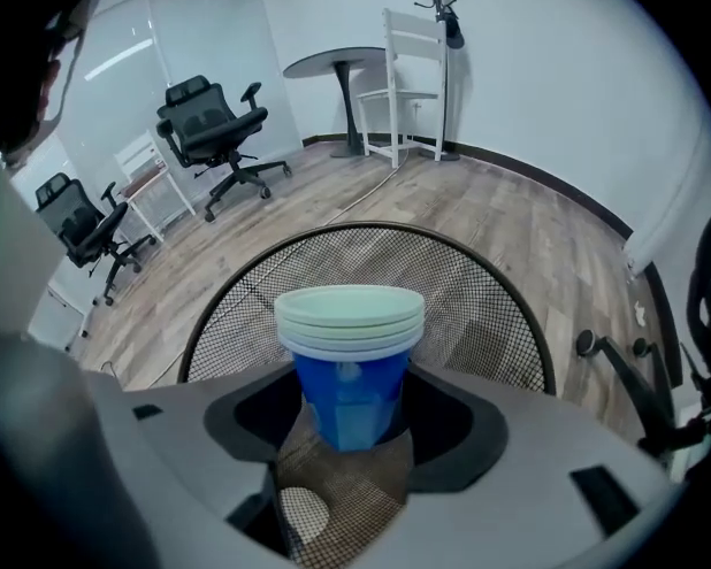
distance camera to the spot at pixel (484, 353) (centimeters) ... 30.7
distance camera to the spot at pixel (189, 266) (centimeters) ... 60.2
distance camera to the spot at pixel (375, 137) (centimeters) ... 137.9
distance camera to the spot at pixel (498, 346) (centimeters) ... 30.7
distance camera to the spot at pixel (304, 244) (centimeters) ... 56.0
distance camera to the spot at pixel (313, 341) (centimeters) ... 6.0
